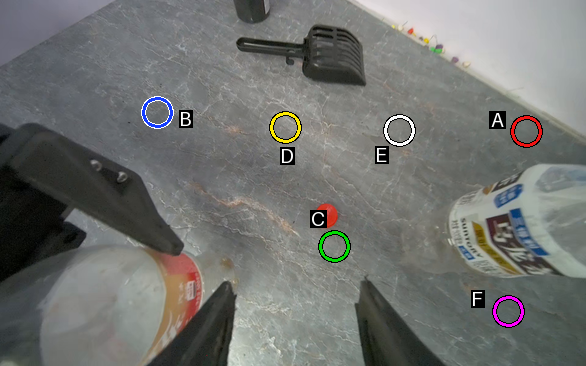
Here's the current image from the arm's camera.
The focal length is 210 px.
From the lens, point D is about 32.9 centimetres away.
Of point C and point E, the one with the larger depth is point E.
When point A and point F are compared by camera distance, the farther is point A.
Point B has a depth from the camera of 33.9 centimetres.
